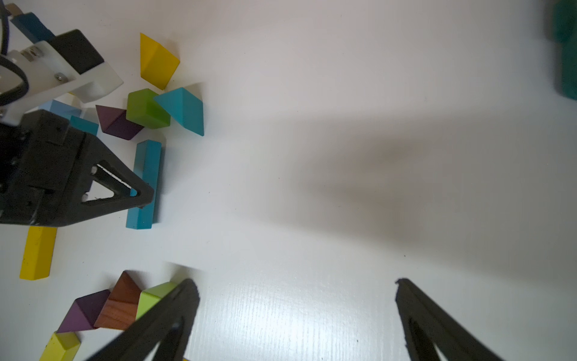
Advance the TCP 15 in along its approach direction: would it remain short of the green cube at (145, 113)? Nope
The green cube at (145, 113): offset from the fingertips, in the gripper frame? 15.7 cm left; 4.9 cm up; 15.8 cm forward
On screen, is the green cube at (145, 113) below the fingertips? Nope
